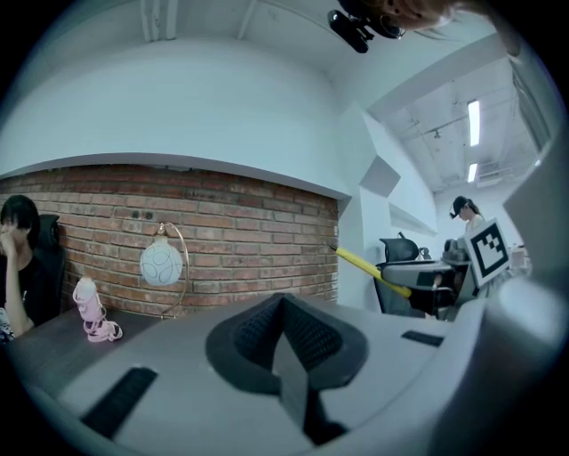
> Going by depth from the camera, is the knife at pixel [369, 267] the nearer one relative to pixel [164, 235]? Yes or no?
yes
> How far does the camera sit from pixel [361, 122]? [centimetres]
Roughly 68.8 cm.
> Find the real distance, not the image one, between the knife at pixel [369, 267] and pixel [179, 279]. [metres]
Around 0.666 m.
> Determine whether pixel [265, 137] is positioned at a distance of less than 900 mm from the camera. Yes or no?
yes
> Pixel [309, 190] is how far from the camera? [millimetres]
It's about 733 mm away.
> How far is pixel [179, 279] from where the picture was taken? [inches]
Roughly 18.3 in from the viewpoint.
